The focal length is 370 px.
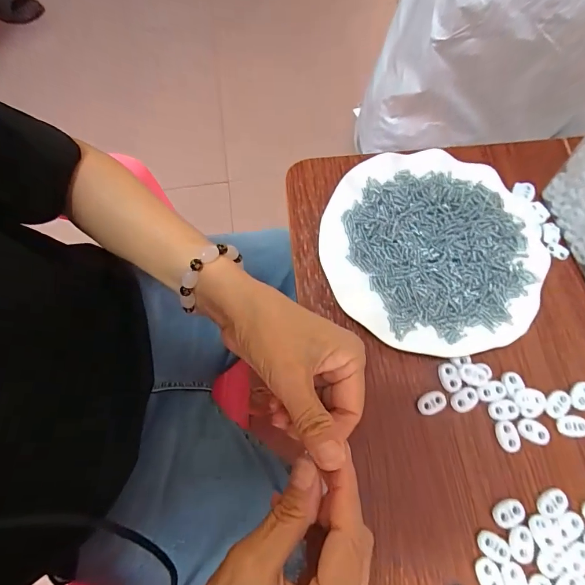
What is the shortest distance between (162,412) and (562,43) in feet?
2.026

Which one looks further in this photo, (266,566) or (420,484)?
(420,484)

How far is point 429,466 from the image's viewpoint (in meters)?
0.283

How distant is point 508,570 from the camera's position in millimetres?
252

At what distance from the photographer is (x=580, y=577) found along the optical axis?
0.822 feet

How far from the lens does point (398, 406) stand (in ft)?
0.959

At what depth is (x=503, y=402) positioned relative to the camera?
288 millimetres

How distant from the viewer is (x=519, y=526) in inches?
10.25

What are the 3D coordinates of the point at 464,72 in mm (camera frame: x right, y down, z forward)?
(252, -322, 540)

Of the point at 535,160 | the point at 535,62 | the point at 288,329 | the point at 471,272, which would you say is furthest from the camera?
the point at 535,62

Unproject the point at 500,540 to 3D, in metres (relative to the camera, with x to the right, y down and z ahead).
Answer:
(0.145, 0.174, 0.258)

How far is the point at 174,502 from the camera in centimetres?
38.4

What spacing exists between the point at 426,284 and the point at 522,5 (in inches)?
15.18

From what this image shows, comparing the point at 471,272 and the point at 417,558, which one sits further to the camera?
the point at 471,272

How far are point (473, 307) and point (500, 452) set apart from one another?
0.368 ft

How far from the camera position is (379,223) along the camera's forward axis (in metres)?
0.325

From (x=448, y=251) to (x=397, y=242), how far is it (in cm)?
4.4

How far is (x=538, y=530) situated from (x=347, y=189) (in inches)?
11.68

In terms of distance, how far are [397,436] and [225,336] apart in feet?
0.518

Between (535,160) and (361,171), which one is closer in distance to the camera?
(361,171)

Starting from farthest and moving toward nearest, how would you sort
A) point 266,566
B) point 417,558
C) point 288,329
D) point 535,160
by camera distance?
point 535,160, point 417,558, point 288,329, point 266,566

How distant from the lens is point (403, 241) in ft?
1.050

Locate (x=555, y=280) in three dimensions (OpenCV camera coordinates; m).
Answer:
(0.231, -0.011, 0.323)
